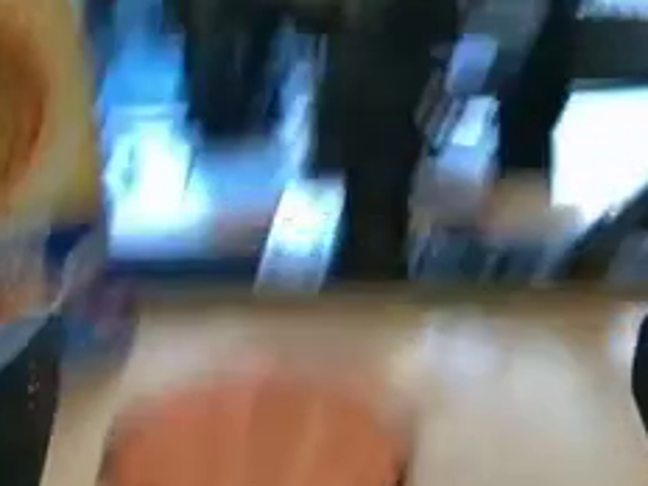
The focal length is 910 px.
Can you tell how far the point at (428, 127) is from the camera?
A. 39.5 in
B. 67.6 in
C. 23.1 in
C
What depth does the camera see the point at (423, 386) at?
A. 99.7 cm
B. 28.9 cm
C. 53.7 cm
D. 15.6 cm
C
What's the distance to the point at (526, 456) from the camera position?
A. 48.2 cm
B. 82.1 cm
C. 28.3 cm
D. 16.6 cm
A
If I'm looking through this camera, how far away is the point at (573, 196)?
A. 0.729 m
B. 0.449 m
A
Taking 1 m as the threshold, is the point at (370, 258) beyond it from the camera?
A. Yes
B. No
B
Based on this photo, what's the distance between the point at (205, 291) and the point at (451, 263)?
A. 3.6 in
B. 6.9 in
B
